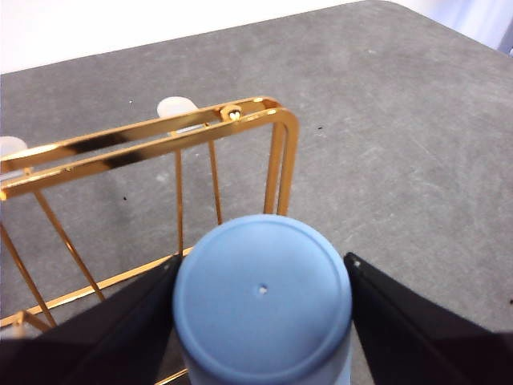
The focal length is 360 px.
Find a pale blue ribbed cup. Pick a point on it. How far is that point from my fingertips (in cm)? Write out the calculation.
Where the fingertips would meet: at (262, 266), depth ≈ 13.3 cm
Pale blue ribbed cup: at (262, 296), depth ≈ 10.4 cm
Ahead = object depth − fingertip depth = 10.4 − 13.3 = -2.9 cm
Right of the fingertips ≈ 0.0 cm
Down from the fingertips ≈ 0.3 cm
Straight-line distance = √(ahead² + right² + down²) = √((-2.9)² + 0.0² + 0.3²) = 2.9 cm
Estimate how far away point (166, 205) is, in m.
0.334
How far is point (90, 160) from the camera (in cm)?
11.6
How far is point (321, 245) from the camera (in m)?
0.114
